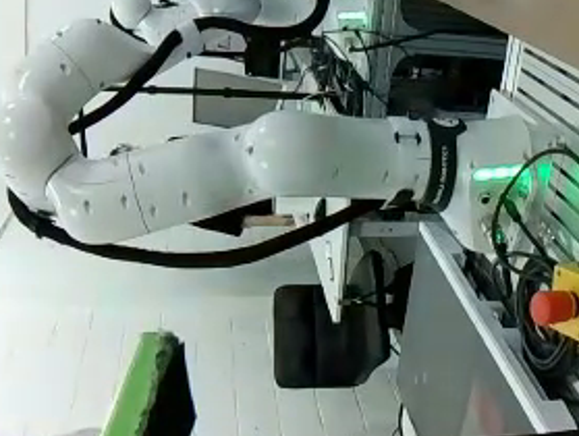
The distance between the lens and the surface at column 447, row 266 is 117 centimetres.
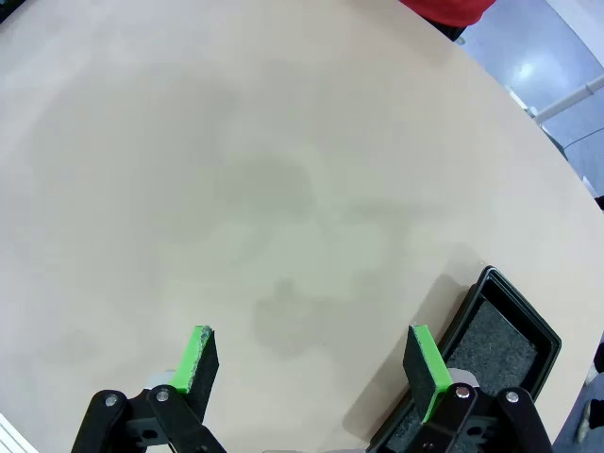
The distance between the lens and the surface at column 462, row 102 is 31 centimetres.
